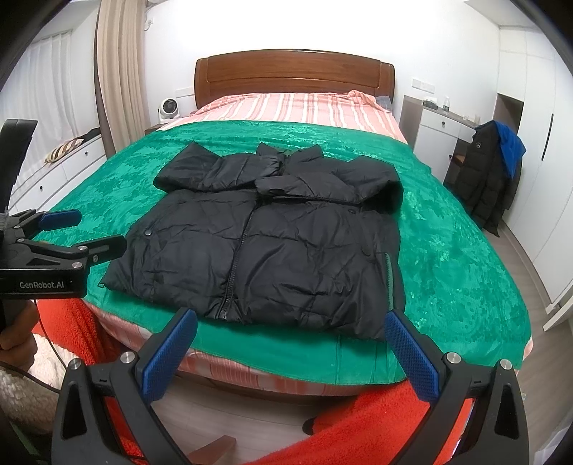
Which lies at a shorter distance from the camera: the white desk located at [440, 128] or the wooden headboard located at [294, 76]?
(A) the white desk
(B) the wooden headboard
(A)
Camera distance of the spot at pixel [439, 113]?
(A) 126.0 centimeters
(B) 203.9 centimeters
(A)
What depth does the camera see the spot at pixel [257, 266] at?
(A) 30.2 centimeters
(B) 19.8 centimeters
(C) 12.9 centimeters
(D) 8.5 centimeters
(A)
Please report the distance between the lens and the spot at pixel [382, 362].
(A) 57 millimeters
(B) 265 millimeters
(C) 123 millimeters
(B)
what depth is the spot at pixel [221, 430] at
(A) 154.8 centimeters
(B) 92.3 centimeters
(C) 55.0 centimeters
(C)
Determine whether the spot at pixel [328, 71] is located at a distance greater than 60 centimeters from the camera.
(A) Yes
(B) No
(A)
